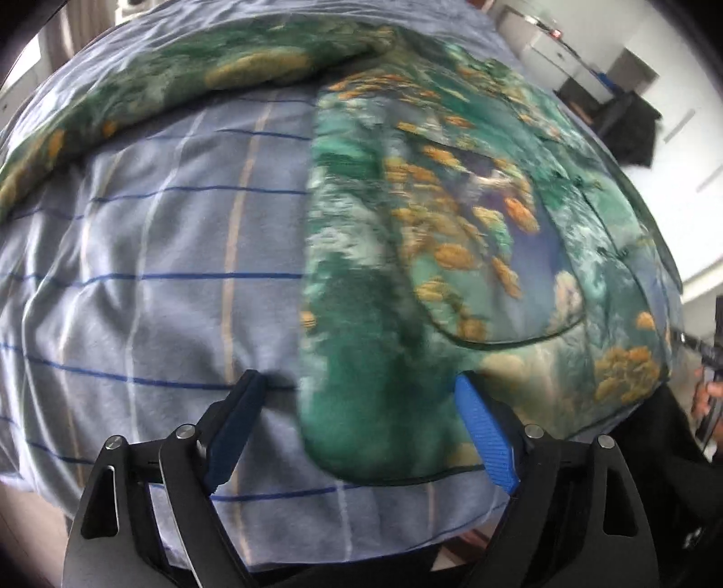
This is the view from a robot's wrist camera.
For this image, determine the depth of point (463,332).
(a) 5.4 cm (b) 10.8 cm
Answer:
(b)
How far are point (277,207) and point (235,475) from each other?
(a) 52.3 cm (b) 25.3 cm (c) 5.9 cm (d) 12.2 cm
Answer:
(d)
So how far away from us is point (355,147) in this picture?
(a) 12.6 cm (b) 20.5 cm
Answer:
(a)
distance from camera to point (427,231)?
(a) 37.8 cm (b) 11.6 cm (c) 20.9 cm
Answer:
(b)
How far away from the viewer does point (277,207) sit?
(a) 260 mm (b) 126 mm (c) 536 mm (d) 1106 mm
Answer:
(b)
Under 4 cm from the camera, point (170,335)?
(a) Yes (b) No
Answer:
(b)
